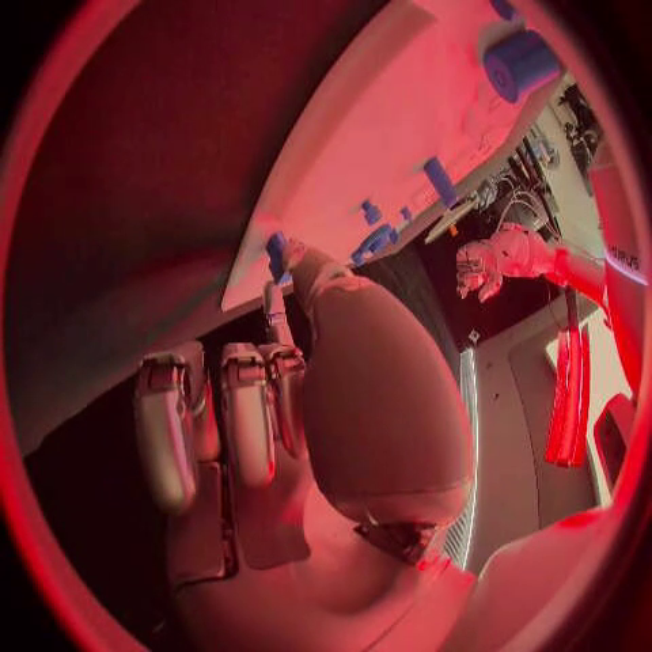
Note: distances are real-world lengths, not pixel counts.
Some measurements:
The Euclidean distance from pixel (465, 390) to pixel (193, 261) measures 261.3 centimeters.
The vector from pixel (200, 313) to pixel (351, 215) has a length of 15.4 centimeters.
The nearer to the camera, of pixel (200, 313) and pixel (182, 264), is pixel (182, 264).
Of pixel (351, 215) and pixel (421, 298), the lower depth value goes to pixel (351, 215).
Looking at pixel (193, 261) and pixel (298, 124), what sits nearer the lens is pixel (298, 124).
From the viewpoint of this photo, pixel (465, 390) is 179.2 centimeters away.
